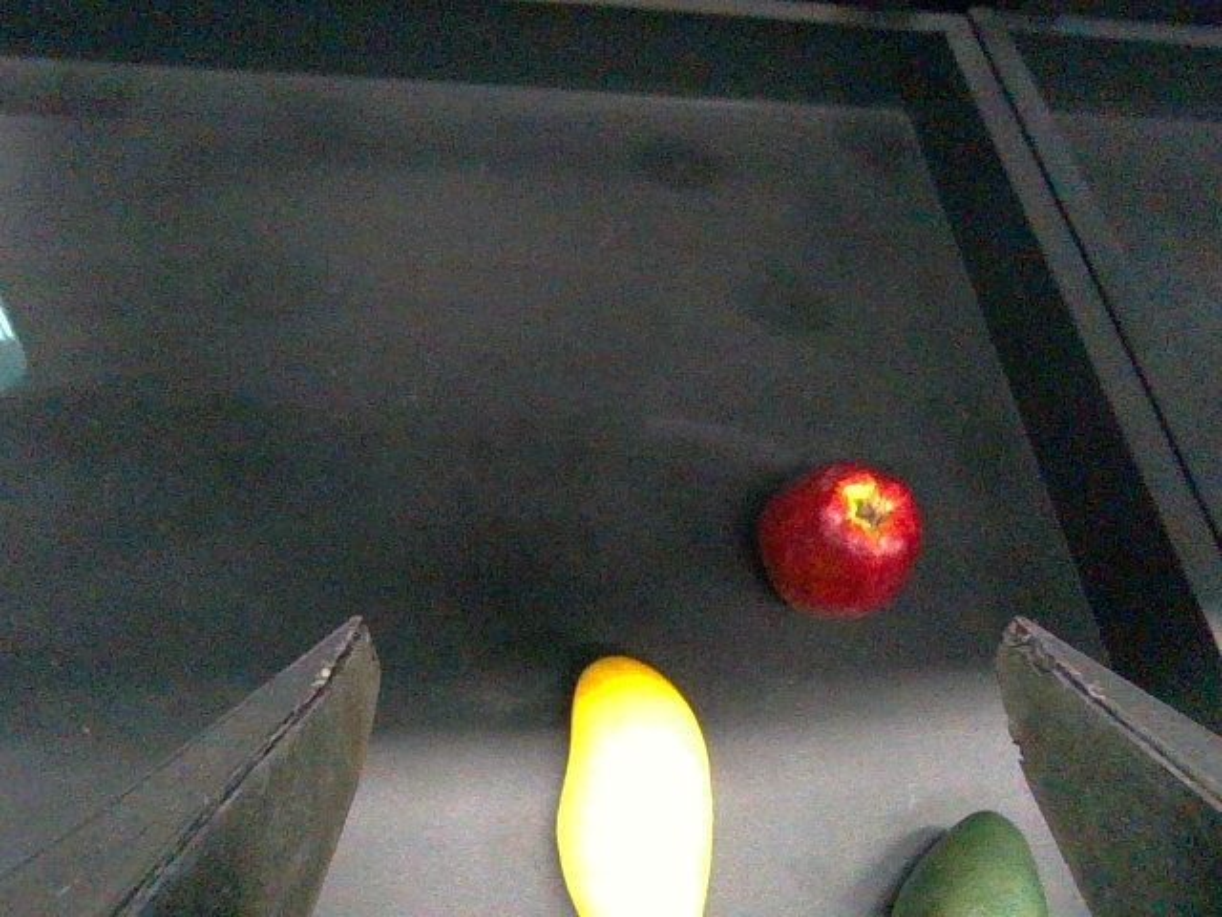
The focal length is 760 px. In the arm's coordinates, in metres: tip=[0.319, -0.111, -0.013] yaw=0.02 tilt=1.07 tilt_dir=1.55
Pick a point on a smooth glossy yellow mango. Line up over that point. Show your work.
Smooth glossy yellow mango: pixel (634, 791)
Going straight down, the gripper lands at: (581, 823)
Offset right in the image ≈ 0.021 m
Offset up in the image ≈ 0.012 m
Image right, in the arm's axes = (cos(yaw), sin(yaw)) = (cos(0.02), sin(0.02)) = (1.000, 0.020)
Image up, in the arm's axes = (-sin(yaw), cos(yaw)) = (-0.020, 1.000)
Move = offset right × image right + offset up × image up = 0.021 × (1.000, 0.020) + 0.012 × (-0.020, 1.000) = (0.021, 0.012) m
Target = tip + move = (0.319, -0.111) + (0.021, 0.012) = (0.340, -0.099) m
Distance to move = √(0.021² + 0.012²) = 0.024 m
Lined up already (within 0.02 m)? 0.024 ≥ 0.02, so no
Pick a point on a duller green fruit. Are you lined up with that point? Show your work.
Duller green fruit: pixel (974, 870)
Going straight down, the gripper lands at: (581, 823)
Offset right in the image ≈ 0.160 m
Offset up in the image ≈ -0.012 m
Image right, in the arm's axes = (cos(yaw), sin(yaw)) = (cos(0.02), sin(0.02)) = (1.000, 0.020)
Image up, in the arm's axes = (-sin(yaw), cos(yaw)) = (-0.020, 1.000)
Move = offset right × image right + offset up × image up = 0.160 × (1.000, 0.020) + (-0.012) × (-0.020, 1.000) = (0.160, -0.009) m
Target = tip + move = (0.319, -0.111) + (0.160, -0.009) = (0.479, -0.120) m
Distance to move = √(0.160² + (-0.009)²) = 0.160 m
Lined up (within 0.02 m)? 0.160 ≥ 0.02, so no
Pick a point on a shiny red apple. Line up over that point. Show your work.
Shiny red apple: pixel (841, 541)
Going straight down, the gripper lands at: (581, 823)
Offset right in the image ≈ 0.108 m
Offset up in the image ≈ 0.113 m
Image right, in the arm's axes = (cos(yaw), sin(yaw)) = (cos(0.02), sin(0.02)) = (1.000, 0.020)
Image up, in the arm's axes = (-sin(yaw), cos(yaw)) = (-0.020, 1.000)
Move = offset right × image right + offset up × image up = 0.108 × (1.000, 0.020) + 0.113 × (-0.020, 1.000) = (0.106, 0.115) m
Target = tip + move = (0.319, -0.111) + (0.106, 0.115) = (0.425, 0.004) m
Distance to move = √(0.106² + 0.115²) = 0.156 m
Lined up already (within 0.02 m)? 0.156 ≥ 0.02, so no
